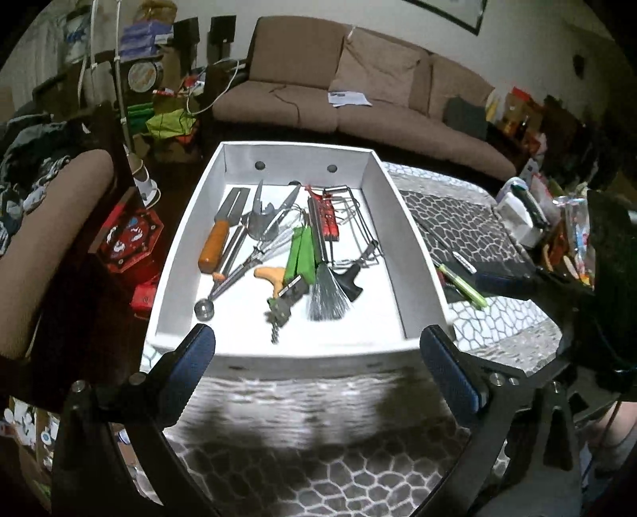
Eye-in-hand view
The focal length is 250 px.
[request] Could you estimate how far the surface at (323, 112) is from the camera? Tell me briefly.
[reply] I'd estimate 100.8 centimeters.
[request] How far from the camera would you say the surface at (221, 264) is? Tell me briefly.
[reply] 34.0 centimeters.
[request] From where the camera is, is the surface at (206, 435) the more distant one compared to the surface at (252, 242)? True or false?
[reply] false
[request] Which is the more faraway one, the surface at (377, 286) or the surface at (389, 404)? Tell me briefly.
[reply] The surface at (377, 286) is more distant.
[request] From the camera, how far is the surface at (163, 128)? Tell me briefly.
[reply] 100.9 centimeters or so.
